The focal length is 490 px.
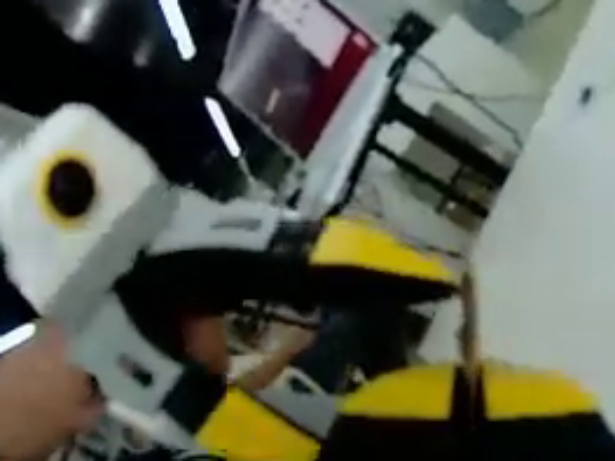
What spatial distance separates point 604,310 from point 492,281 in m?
0.172

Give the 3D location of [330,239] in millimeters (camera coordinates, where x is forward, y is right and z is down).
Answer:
(165, 8, 3)

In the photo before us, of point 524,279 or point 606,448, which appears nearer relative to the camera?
point 606,448

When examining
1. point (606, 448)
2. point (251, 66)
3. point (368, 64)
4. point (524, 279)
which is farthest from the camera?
point (251, 66)

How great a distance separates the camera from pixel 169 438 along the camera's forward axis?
145 mm

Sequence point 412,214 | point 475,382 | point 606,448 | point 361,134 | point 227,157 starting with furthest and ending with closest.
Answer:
point 227,157, point 412,214, point 361,134, point 475,382, point 606,448

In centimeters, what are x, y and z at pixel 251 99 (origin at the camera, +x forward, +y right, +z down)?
(85.6, -10.7, -22.6)

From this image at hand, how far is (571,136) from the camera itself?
428mm

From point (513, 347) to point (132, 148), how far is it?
1.015 feet

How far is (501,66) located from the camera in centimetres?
193.2

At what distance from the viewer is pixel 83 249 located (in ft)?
0.572

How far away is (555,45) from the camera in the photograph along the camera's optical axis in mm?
2685

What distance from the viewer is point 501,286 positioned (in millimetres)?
421

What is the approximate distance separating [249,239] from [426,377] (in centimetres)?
10.1

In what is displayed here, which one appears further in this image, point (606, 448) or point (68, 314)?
point (68, 314)

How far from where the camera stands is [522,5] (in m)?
3.271

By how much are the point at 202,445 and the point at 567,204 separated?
36.9 cm

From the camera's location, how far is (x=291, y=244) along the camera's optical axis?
17.4 cm

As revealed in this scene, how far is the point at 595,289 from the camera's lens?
29.2 cm

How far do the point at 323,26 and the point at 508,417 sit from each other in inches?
24.68

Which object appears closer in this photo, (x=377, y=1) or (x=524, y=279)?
(x=524, y=279)

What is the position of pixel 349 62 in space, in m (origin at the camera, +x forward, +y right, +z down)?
(0.639, 0.052, -0.227)

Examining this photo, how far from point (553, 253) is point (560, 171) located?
0.102 m
